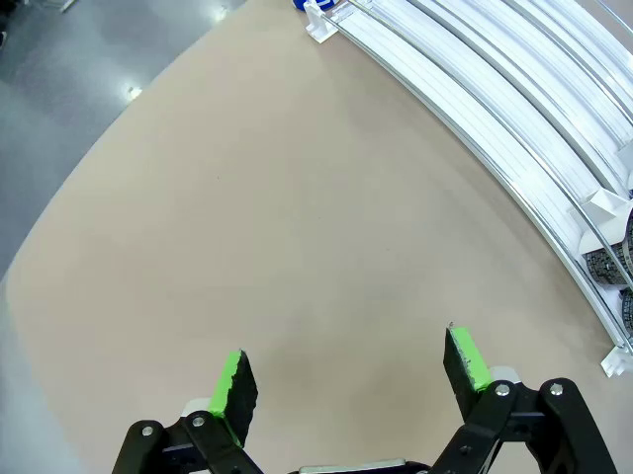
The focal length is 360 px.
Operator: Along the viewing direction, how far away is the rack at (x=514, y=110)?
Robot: 23cm.
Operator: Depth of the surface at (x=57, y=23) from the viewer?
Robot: 173cm.
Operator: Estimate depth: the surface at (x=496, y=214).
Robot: 23cm.
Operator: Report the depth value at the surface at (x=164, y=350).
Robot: 27cm.
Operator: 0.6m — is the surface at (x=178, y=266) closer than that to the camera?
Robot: Yes.
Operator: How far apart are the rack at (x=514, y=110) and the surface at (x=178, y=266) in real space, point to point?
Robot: 29cm.
